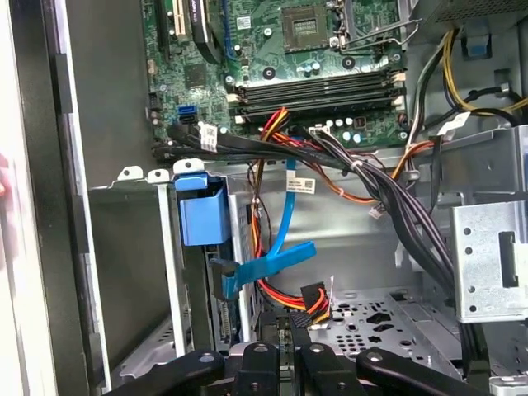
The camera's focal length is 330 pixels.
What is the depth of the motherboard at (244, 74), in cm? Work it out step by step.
Physical size ≈ 24.0 cm
Edges: (148, 74), (403, 74)
Apparent size = 403 − 148 = 255 px
Depth = focal length × physical size ÷ apparent size = 330 × 24.0 ÷ 255 = 31.1 cm
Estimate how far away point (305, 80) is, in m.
0.30
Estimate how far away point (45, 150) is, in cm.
17.0
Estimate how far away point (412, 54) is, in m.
0.31
